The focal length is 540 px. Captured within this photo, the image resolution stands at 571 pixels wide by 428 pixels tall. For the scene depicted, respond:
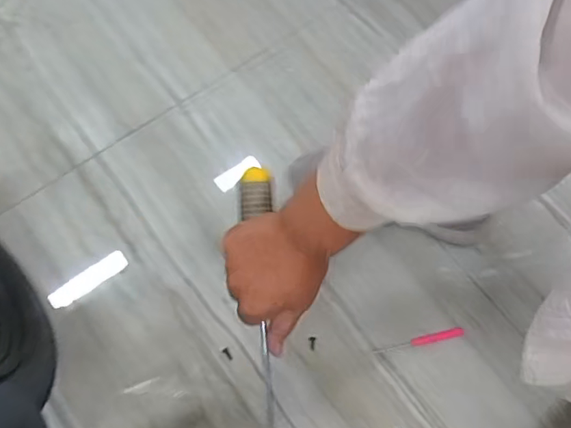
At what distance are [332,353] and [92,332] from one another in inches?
10.85

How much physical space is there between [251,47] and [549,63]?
0.566 metres

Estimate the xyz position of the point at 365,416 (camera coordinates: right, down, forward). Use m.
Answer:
(0.088, 0.223, 0.598)

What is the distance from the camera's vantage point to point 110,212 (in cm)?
67.2

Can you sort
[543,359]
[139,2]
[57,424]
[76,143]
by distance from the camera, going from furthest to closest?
[139,2] > [76,143] > [57,424] > [543,359]

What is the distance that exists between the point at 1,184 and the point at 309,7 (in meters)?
0.490

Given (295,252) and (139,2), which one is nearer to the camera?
(295,252)

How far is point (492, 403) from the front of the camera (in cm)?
60.2

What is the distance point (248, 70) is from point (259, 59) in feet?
0.077

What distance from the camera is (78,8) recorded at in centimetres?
77.0

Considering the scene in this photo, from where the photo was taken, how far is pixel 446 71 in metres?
0.277

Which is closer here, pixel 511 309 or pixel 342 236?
pixel 342 236

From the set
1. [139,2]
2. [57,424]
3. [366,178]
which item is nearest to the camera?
[366,178]

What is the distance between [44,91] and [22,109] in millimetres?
38

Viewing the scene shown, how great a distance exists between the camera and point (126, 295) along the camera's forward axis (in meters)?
0.634

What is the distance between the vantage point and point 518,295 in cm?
64.3

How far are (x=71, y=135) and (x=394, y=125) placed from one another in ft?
1.737

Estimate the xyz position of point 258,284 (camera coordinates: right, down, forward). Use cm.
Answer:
(-2.2, 5.8, 44.4)

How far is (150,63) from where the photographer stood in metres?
0.751

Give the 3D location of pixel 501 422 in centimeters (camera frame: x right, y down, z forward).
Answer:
(23.8, 22.9, 59.5)

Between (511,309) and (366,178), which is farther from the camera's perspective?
(511,309)

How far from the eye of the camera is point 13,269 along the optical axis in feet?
2.014

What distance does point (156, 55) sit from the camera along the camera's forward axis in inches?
29.70
